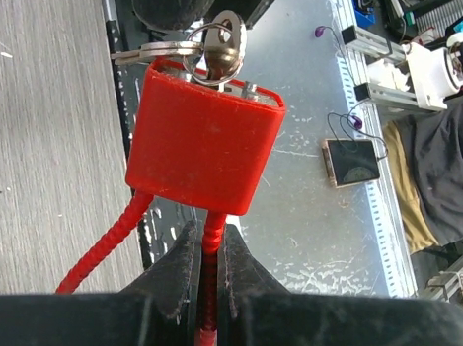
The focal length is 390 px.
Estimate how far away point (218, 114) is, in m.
0.087
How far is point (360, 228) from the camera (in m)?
0.650
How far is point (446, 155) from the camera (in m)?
0.959
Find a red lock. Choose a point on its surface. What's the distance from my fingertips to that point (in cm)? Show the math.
Where the fingertips would meet: at (206, 230), depth ≈ 14.9 cm
Red lock: at (204, 140), depth ≈ 9.0 cm
Ahead = object depth - fingertip depth = 9.0 - 14.9 = -5.9 cm
Right of the fingertips ≈ 0.0 cm
Down from the fingertips ≈ -2.7 cm
Total distance = √(ahead² + right² + down²) = √((-5.9)² + 0.0² + (-2.7)²) = 6.5 cm
